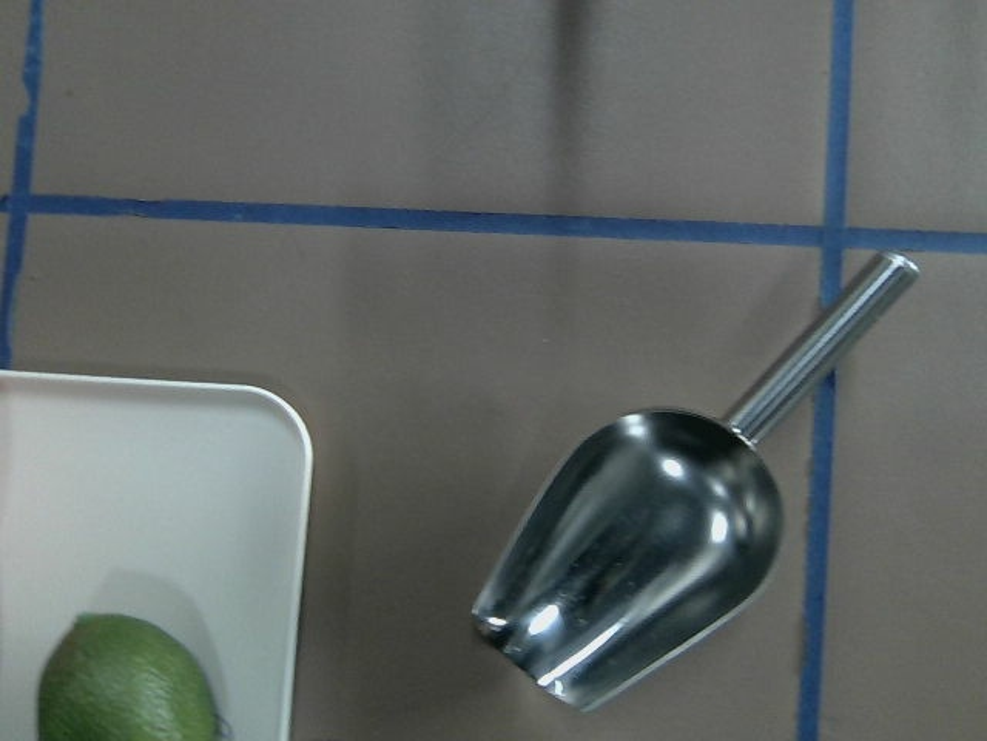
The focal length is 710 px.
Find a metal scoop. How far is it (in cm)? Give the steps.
Pixel: (650, 539)
Opposite edges: (519, 667), (916, 270)
Span in pixels = sqrt((916 - 519)**2 + (667 - 270)**2) = 561 px
Actual span ~ 24.1 cm
Distance from the camera = focal length * actual span / span in pixels = 710 * 24.1 / 561 = 30.5 cm
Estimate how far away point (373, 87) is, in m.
0.36
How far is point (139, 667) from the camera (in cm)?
30.2
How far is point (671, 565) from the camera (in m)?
0.31
